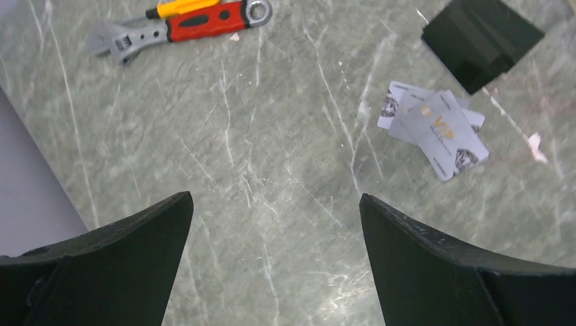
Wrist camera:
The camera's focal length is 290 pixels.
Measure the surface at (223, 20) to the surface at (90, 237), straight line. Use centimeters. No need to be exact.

33 centimeters.

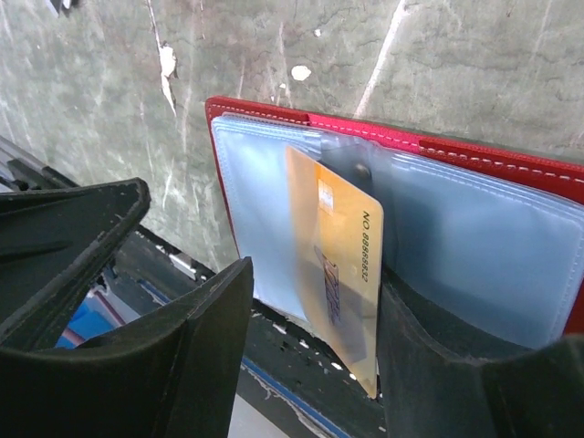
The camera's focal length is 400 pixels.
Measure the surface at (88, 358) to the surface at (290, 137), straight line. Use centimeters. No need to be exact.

10 centimeters.

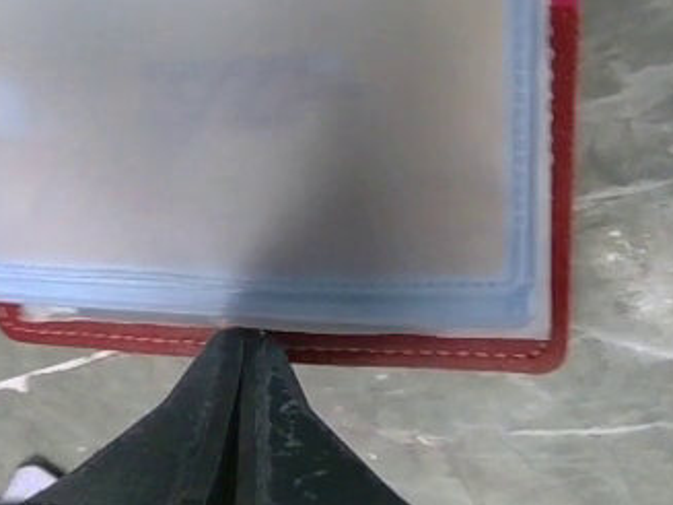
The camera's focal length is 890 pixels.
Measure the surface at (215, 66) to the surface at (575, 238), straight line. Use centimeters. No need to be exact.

6 centimeters.

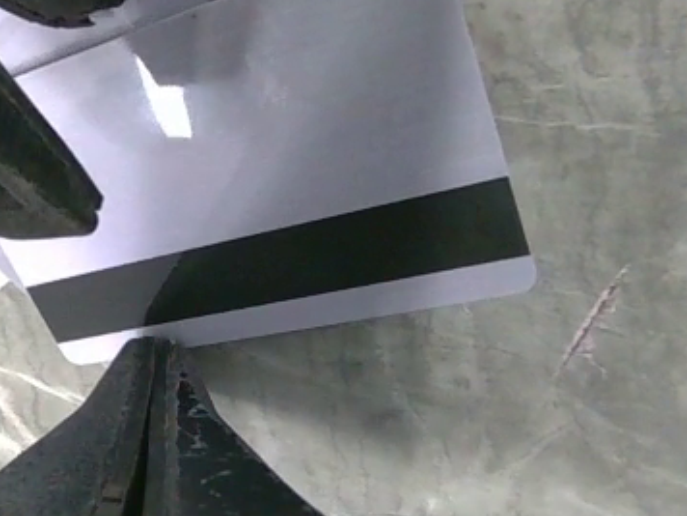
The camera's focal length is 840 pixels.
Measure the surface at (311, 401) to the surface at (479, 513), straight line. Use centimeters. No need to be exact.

3 centimeters.

